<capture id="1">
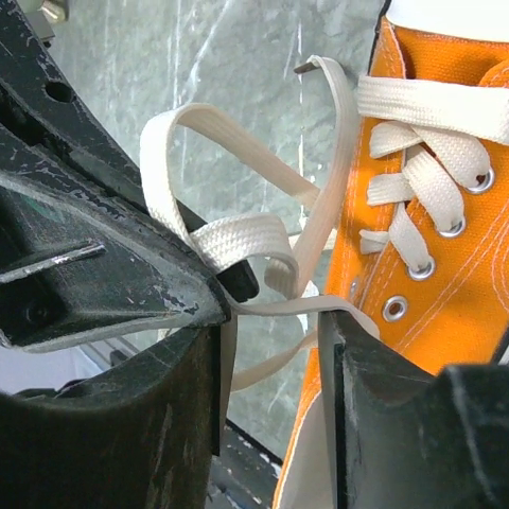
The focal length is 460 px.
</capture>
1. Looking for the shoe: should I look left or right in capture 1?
Right
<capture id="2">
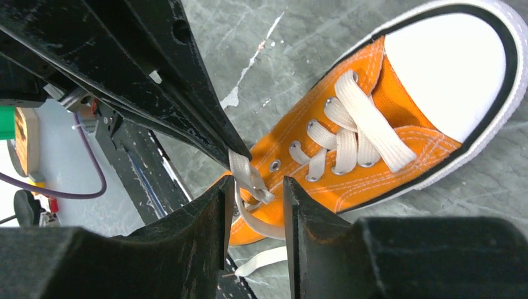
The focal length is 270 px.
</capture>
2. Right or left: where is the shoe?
Right
